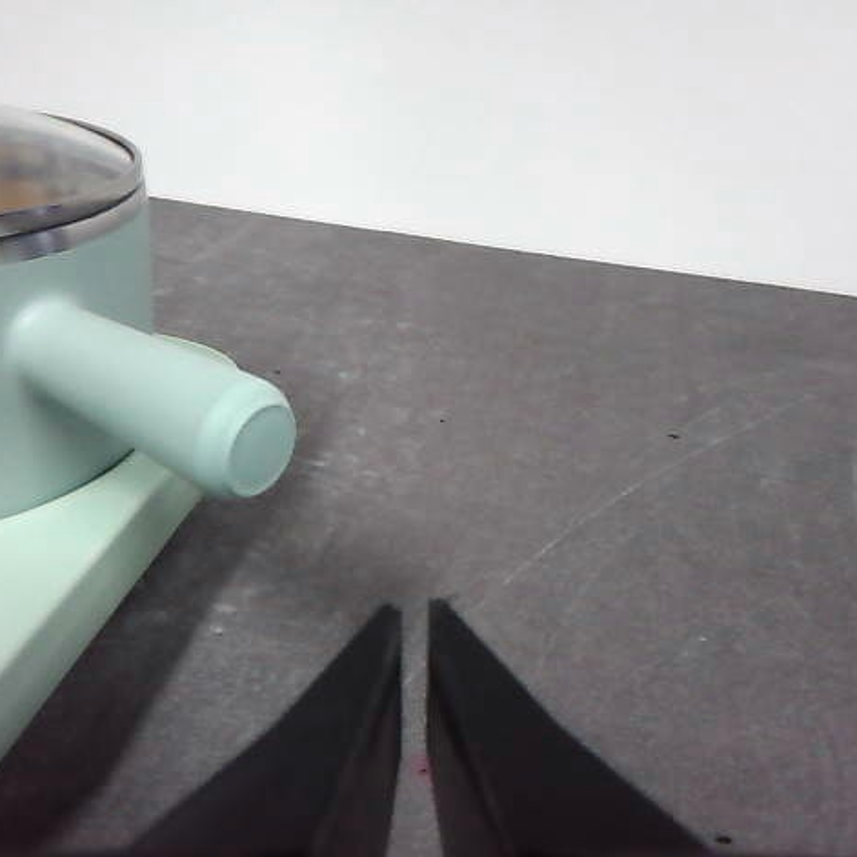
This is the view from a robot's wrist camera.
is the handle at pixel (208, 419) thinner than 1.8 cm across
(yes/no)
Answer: No
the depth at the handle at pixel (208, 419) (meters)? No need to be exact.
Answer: Its depth is about 0.19 m.
